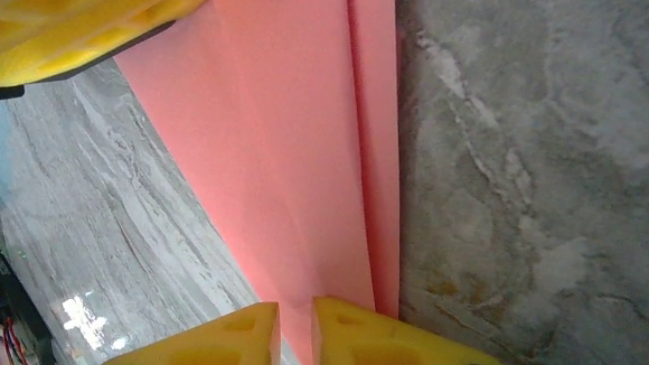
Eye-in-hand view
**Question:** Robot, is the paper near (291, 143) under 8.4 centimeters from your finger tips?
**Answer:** yes

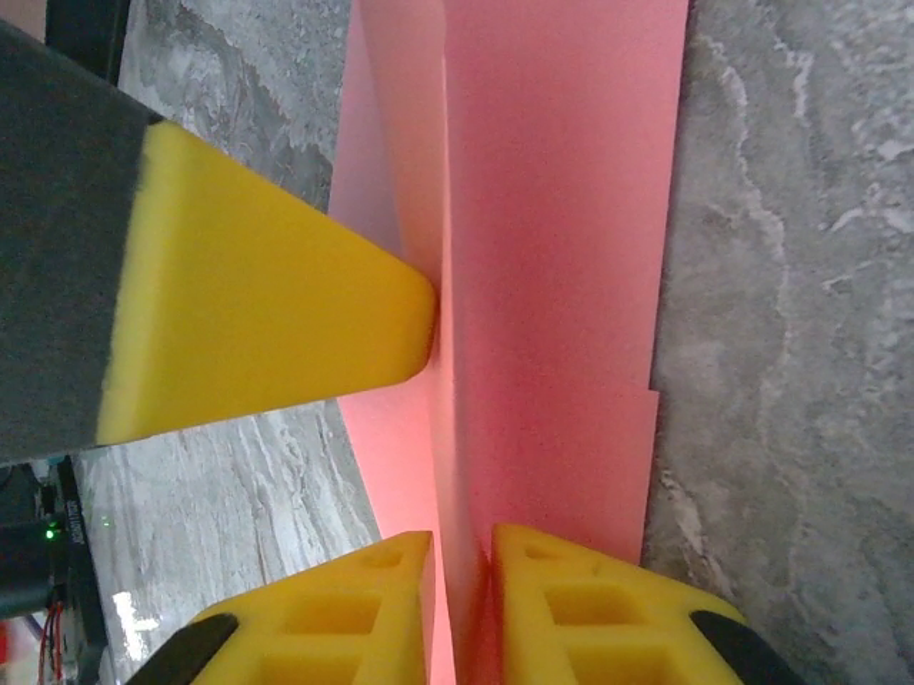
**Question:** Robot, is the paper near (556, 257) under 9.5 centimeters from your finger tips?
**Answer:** yes

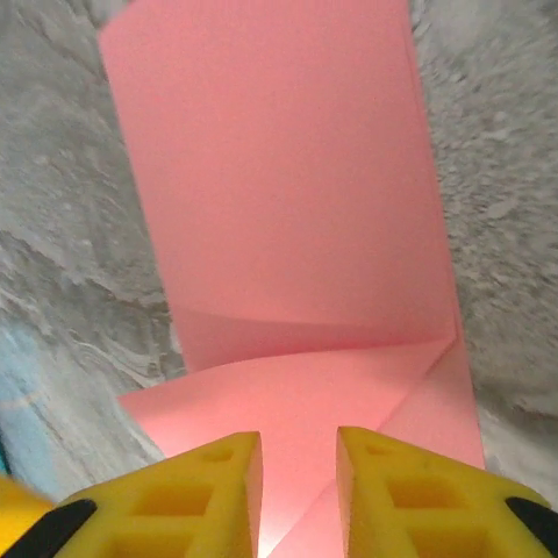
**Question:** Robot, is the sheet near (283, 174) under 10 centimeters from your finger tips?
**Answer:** yes

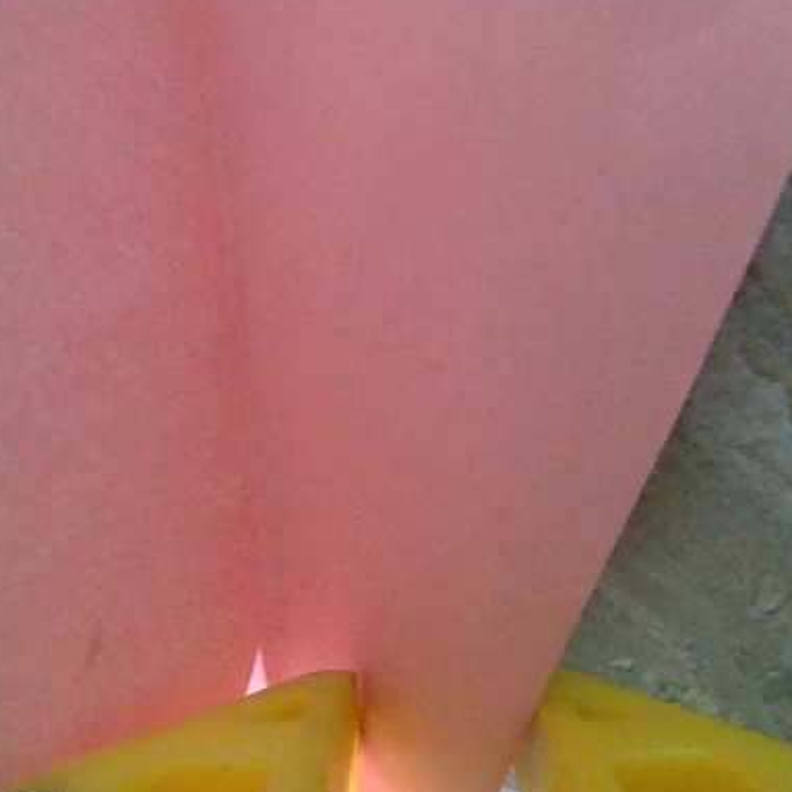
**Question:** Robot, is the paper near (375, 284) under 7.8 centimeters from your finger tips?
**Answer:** yes

